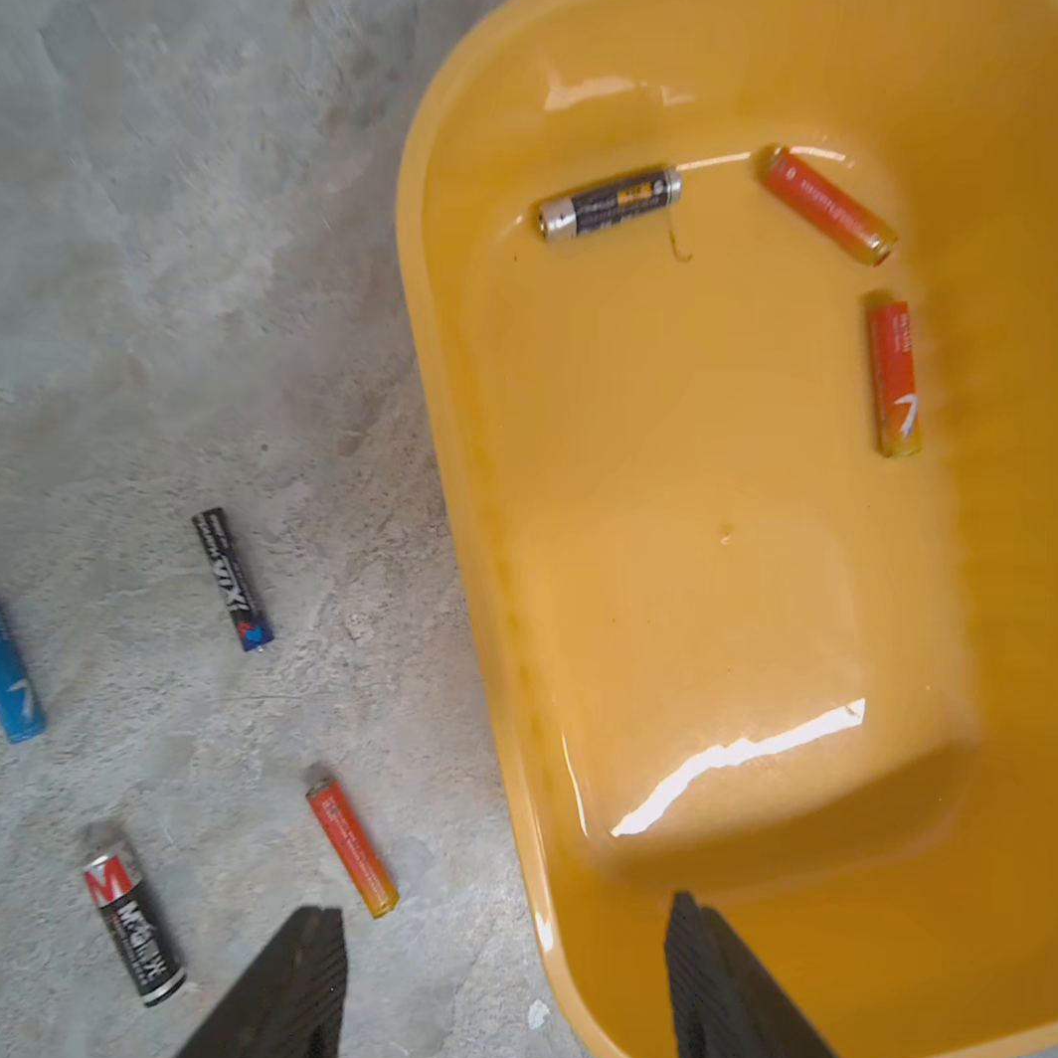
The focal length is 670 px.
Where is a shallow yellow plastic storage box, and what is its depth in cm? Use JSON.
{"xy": [844, 678], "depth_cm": 21.3}
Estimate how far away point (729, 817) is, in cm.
21.4
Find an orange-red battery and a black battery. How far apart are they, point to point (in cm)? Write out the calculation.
Orange-red battery: pixel (327, 798), depth ≈ 20.4 cm
Black battery: pixel (114, 881), depth ≈ 20.1 cm
Gap across the image ≈ 6.7 cm
Depth gap = 20.4 − 20.1 = 0.3 cm
Total distance = √(gap across the image² + depth gap²) = √(6.7² + 0.3²) = 6.7 cm
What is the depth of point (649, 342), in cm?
20.4
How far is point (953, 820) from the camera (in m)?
0.21
